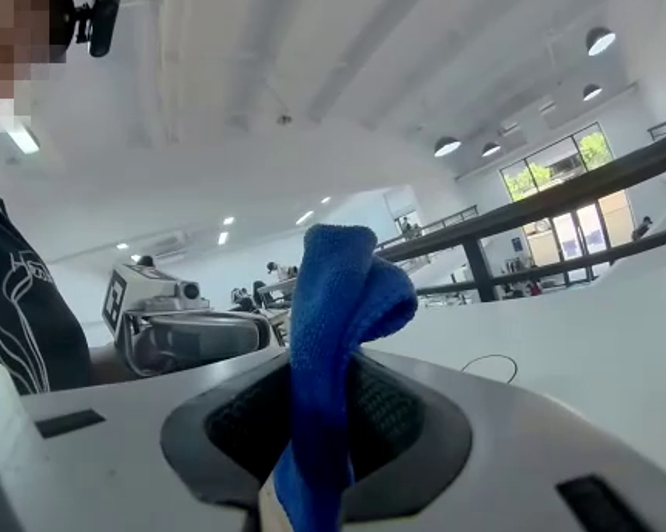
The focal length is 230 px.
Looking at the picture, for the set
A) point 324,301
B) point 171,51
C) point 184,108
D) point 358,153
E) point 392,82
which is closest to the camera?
point 324,301

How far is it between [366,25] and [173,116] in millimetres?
2936

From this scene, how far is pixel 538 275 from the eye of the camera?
65.8 cm

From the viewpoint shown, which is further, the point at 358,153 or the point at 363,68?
the point at 358,153

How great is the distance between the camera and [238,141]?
341.3 centimetres

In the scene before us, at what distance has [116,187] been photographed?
264.8 cm

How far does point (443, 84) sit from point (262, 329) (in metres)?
5.371

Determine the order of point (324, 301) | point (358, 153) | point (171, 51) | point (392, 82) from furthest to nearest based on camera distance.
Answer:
point (358, 153) → point (392, 82) → point (171, 51) → point (324, 301)

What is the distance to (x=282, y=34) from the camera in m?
1.974

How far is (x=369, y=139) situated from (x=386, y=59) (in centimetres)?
189.7

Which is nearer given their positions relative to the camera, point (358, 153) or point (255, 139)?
point (255, 139)

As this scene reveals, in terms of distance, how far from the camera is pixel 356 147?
4.622 m

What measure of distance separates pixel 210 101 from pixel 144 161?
1414mm

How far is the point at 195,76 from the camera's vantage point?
204.7cm

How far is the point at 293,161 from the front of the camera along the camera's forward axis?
407.9cm

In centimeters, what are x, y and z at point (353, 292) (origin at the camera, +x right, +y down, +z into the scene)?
(0.9, 1.1, 10.0)

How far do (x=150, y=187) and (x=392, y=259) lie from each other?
3.839 metres

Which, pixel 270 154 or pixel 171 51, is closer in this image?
pixel 171 51

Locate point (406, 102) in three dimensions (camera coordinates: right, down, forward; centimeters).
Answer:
(152.8, -326.6, 395.6)

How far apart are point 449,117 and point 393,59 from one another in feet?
8.027

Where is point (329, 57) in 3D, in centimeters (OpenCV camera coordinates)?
(-2.7, -295.7, 258.0)

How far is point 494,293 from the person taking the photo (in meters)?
0.784

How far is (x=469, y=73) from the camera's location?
10.740 ft
